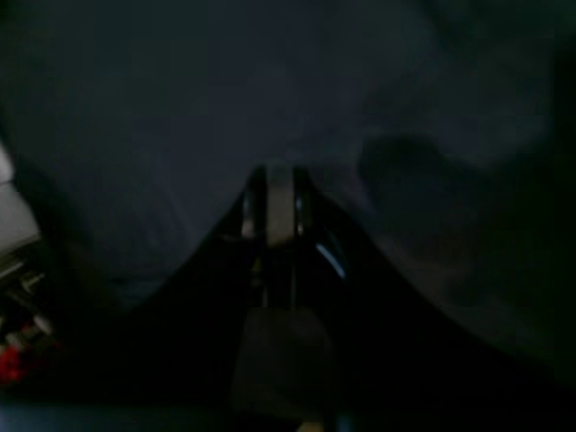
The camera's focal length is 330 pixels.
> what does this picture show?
it shows a dimly lit, dark surface seen from behind a black gripper, with a few brighter bits at the left edge.
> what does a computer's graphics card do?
it handles the work of drawing images and video for the screen.
> Between the spot at (453, 263) and the point @ (153, 132), which is at greater depth? Reply in plain English.
It's the point @ (153, 132).
> Please tell me the depth of the spot at (105, 209) as seen from the camera. No need to be exact. Reply in plain English.
The camera is 399 millimetres from the spot at (105, 209).
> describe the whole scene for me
it's a very dark view looking past a black gripper at a dull, bluish-grey surface with shadows across it. a pale object pokes in at the left edge, and there's some red and clutter near the bottom left corner.
> Find the distance between the spot at (291, 25) and the camera. No need to be exact. Reply in plain English.
It's roughly 169 millimetres from the lens.
> I need the depth offset of the spot at (155, 90) relative to the spot at (324, 122), please. No need to be exact. Reply in plain English.
Around 66 millimetres deeper.
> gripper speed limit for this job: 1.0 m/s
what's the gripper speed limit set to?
it's set to 1.0 m/s.
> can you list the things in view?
there's a dark gripper, a dark bluish-grey surface, something pale at the left edge and a bit of red at the lower left.
